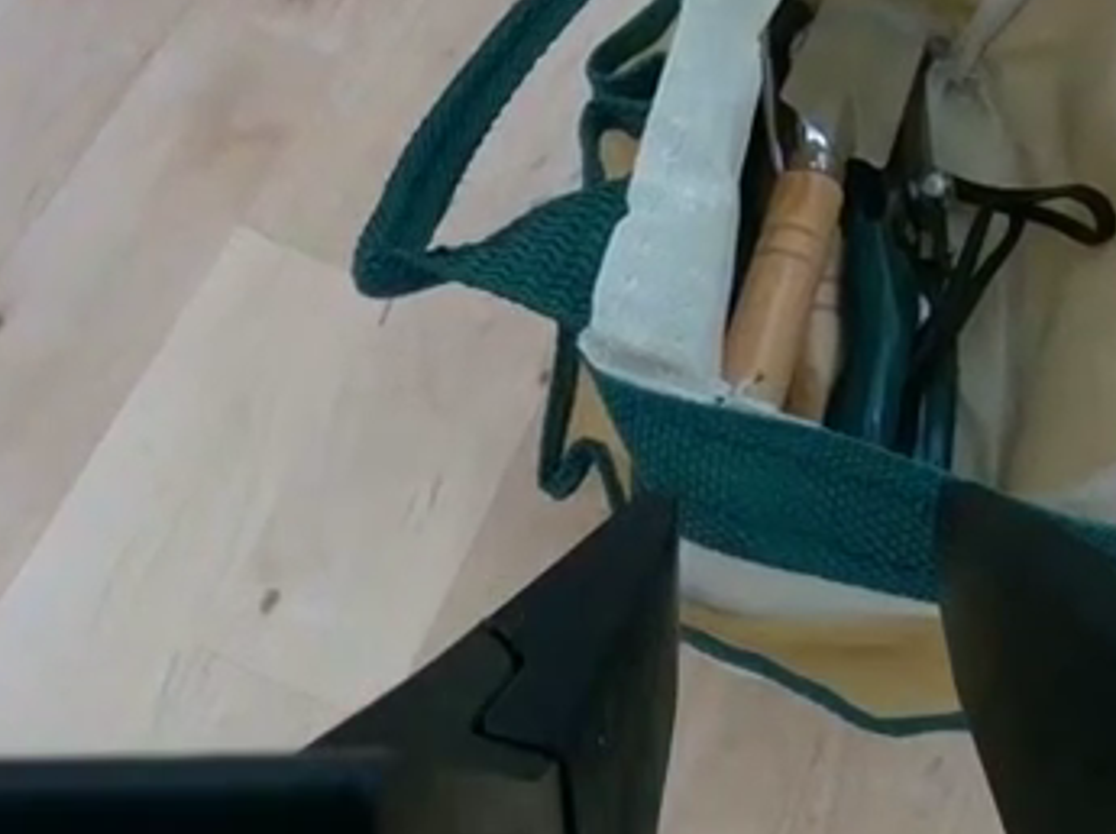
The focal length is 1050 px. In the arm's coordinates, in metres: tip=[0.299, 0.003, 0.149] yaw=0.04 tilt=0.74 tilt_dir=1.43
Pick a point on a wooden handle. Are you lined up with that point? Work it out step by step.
Wooden handle: at (768, 331)
Going straight down, the gripper lands at: (755, 559)
Offset right in the picture ≈ 0.022 m
Offset up in the picture ≈ 0.067 m
Picture right, in the arm's axes = (cos(yaw), sin(yaw)) = (cos(0.04), sin(0.04)) = (0.999, 0.040)
Picture up, in the arm's axes = (-sin(yaw), cos(yaw)) = (-0.040, 0.999)
Move = offset right * picture right + offset up * picture up = 0.022 * (0.999, 0.040) + 0.067 * (-0.040, 0.999) = (0.019, 0.068) m
New position = tip + move = (0.299, 0.003) + (0.019, 0.068) = (0.318, 0.071) m
Length of the move = sqrt(0.019^2 + 0.068^2) = 0.071 m
Lined up (within 0.02 m)? 0.071 >= 0.02, so no
